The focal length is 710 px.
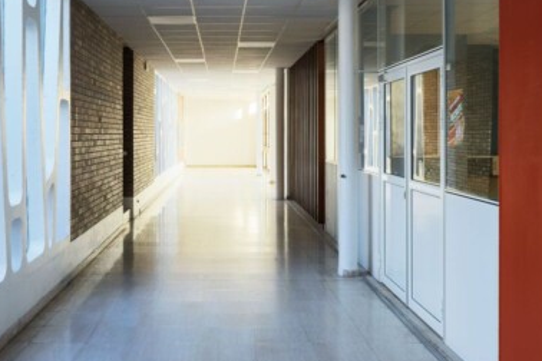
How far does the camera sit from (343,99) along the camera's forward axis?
24.1ft

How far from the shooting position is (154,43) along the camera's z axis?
10630mm

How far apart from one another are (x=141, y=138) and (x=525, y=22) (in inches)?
394

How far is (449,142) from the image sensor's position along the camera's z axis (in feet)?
15.6

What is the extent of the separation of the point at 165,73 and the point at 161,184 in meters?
2.59

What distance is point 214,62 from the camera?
13.5 meters

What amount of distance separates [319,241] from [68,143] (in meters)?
4.03

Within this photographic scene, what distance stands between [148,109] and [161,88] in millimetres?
3305

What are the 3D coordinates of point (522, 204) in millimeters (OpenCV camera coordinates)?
(1178, 106, 3467)

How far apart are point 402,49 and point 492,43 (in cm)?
204

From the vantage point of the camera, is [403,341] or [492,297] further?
[403,341]

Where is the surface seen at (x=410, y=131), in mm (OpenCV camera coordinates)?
(1107, -401, 5764)

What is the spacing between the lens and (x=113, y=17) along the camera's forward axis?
8291mm

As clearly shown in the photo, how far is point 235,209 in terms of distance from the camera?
13059 mm

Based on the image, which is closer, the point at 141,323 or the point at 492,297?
the point at 492,297

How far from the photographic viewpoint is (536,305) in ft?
10.9

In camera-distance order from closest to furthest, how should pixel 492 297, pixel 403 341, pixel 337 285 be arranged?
pixel 492 297 < pixel 403 341 < pixel 337 285

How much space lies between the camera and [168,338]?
4.92m

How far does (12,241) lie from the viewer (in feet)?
16.6

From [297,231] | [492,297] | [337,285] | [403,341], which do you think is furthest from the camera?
[297,231]

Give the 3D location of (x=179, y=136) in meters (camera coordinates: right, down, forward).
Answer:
(-3.19, -1.53, 24.50)

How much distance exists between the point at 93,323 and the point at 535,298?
322 cm

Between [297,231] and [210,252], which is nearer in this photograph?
[210,252]
